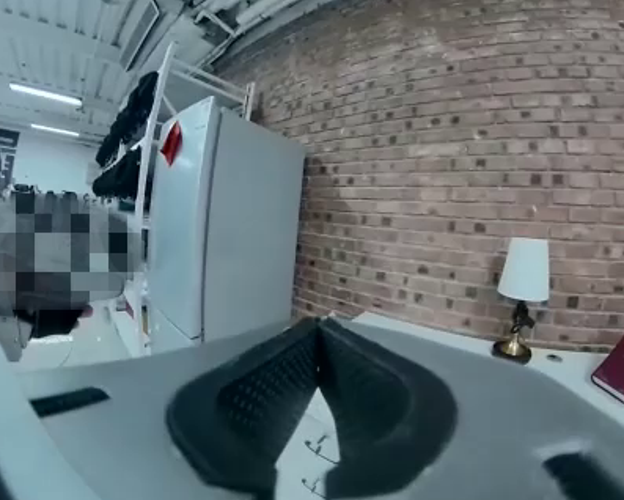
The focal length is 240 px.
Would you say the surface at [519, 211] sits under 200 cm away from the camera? Yes.
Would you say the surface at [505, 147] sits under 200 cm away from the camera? Yes.
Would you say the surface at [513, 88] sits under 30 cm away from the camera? No.
